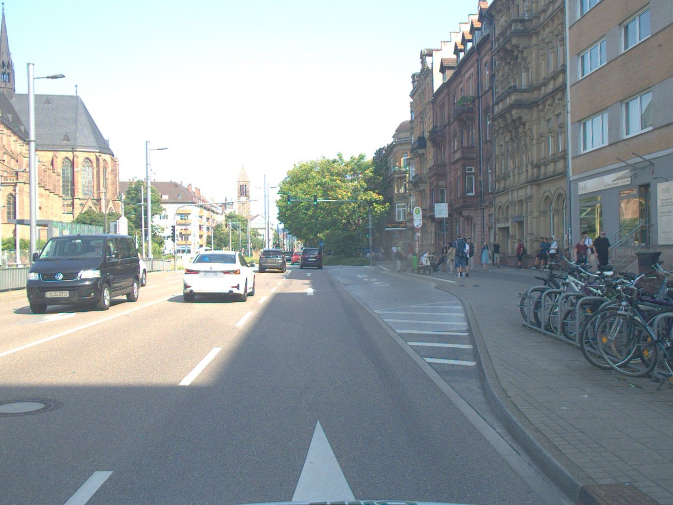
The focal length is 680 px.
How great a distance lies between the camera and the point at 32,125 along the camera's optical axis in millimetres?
27609

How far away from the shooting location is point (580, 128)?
110ft

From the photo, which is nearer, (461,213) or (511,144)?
(511,144)

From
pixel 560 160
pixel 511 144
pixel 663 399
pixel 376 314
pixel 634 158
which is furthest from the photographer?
pixel 511 144

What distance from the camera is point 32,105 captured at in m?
27.6

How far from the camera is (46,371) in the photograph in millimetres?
8346

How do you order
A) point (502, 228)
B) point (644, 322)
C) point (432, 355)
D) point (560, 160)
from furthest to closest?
point (502, 228)
point (560, 160)
point (432, 355)
point (644, 322)

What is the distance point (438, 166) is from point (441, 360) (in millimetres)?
55151

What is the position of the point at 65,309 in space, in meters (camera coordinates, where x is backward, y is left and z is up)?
(-17.79, 7.13, -1.44)

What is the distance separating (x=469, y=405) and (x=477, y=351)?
10.8ft

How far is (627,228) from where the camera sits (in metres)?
29.3

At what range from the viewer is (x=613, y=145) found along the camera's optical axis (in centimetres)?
2968

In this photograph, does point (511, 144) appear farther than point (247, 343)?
Yes

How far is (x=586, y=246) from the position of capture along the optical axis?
2605 cm

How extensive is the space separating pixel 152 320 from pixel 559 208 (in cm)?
2763

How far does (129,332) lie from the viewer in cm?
1234

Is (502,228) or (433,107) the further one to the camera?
(433,107)

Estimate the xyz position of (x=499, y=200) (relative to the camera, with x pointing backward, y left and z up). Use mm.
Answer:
(-46884, -11236, 3372)

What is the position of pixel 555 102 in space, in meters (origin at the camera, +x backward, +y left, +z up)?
(-36.71, -11.76, 7.71)

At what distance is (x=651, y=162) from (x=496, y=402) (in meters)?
22.8

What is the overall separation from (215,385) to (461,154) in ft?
153

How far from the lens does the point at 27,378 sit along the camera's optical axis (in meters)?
7.91

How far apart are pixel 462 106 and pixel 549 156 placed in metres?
15.4
